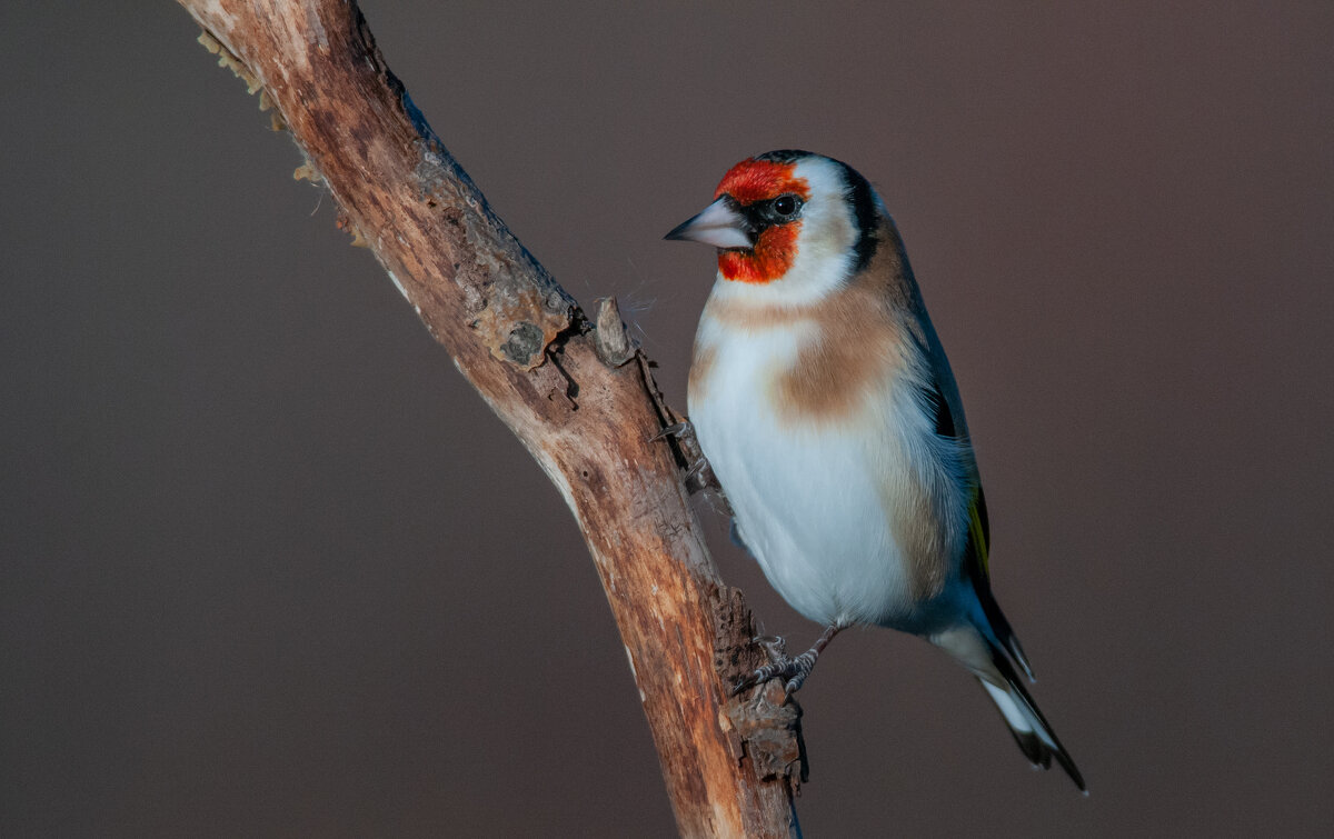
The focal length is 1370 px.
Give me the width of the goldfinch, please. Measure in m. Round it. Digits only.
0.04
